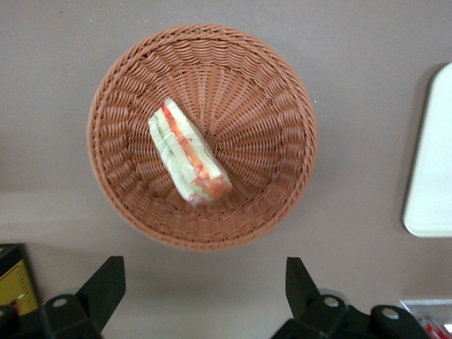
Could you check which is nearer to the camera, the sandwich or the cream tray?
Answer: The sandwich
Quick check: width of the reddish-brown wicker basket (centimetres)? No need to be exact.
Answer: 29 centimetres
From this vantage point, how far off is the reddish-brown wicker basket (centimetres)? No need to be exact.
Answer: 39 centimetres
